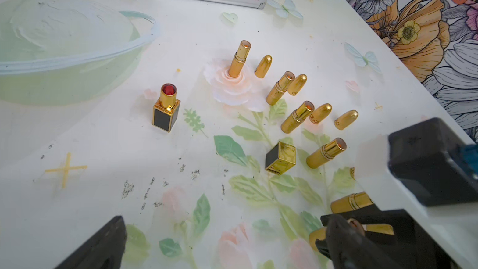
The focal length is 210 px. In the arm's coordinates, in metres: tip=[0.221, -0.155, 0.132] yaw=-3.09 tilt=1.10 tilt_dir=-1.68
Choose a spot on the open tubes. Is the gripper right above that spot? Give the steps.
Open tubes: pixel (297, 116)
Spot straight below the gripper: (188, 246)
Offset right in the picture ≈ 0.133 m
Offset up in the picture ≈ 0.146 m
Picture right, in the arm's axes = (cos(yaw), sin(yaw)) = (cos(-3.09), sin(-3.09)) = (-0.999, -0.052)
Picture up, in the arm's axes = (-sin(yaw), cos(yaw)) = (0.052, -0.999)
Move = offset right · picture right + offset up · picture up = 0.133 · (-0.999, -0.052) + 0.146 · (0.052, -0.999) = (-0.125, -0.153) m
New position = tip + move = (0.221, -0.155) + (-0.125, -0.153) = (0.096, -0.308) m
Length of the move = √((-0.125)² + (-0.153)²) = 0.198 m
Lined up (within 0.02 m)? 0.198 ≥ 0.02, so no
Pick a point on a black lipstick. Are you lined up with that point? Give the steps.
Black lipstick: pixel (165, 108)
Spot straight below the gripper: (188, 246)
Offset right in the picture ≈ -0.043 m
Offset up in the picture ≈ 0.121 m
Picture right, in the arm's axes = (cos(yaw), sin(yaw)) = (cos(-3.09), sin(-3.09)) = (-0.999, -0.052)
Picture up, in the arm's axes = (-sin(yaw), cos(yaw)) = (0.052, -0.999)
Move = offset right · picture right + offset up · picture up = -0.043 · (-0.999, -0.052) + 0.121 · (0.052, -0.999) = (0.049, -0.119) m
New position = tip + move = (0.221, -0.155) + (0.049, -0.119) = (0.270, -0.274) m
Length of the move = √(0.049² + (-0.119)²) = 0.129 m
Lined up (within 0.02 m)? 0.129 ≥ 0.02, so no
